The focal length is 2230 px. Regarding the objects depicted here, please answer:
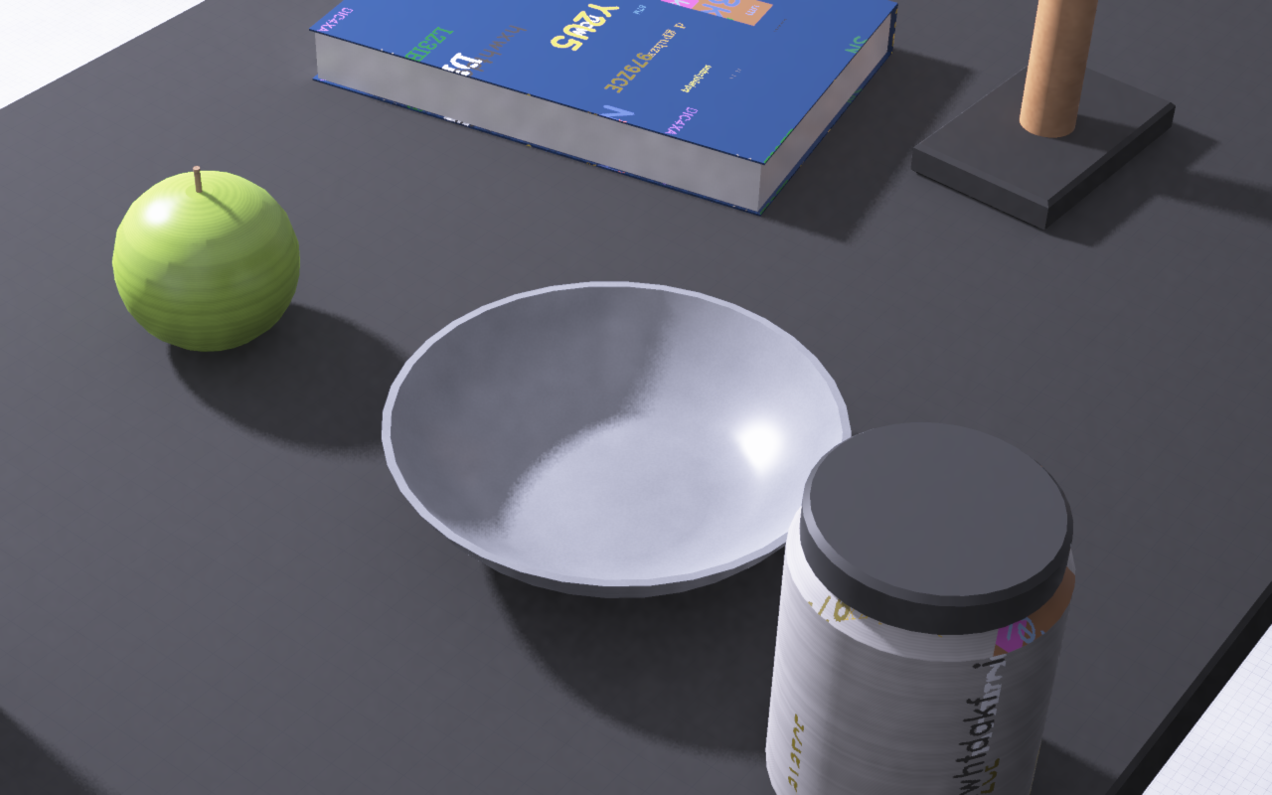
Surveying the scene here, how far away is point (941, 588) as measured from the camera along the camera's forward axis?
0.604 m

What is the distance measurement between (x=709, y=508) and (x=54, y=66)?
163.5 cm

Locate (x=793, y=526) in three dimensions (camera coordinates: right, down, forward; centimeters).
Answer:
(4.6, 3.7, 64.9)

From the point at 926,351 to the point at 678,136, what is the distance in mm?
146

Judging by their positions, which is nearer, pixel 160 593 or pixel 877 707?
pixel 877 707

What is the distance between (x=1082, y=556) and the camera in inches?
30.79

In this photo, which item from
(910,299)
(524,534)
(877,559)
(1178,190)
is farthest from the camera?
(1178,190)

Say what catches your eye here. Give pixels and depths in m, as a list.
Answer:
- book (624, 79): 0.966 m

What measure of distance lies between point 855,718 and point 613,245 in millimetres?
329

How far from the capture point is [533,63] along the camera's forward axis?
974 millimetres

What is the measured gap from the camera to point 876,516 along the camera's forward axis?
626 mm

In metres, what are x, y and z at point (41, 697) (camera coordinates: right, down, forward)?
(-0.191, 0.096, 0.718)

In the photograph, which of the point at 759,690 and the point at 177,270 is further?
the point at 177,270

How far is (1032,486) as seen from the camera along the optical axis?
638 mm

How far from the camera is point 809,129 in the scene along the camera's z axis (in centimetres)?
96.8

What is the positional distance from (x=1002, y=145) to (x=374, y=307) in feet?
0.919

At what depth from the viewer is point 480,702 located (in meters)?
0.722

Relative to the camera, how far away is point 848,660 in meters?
0.623
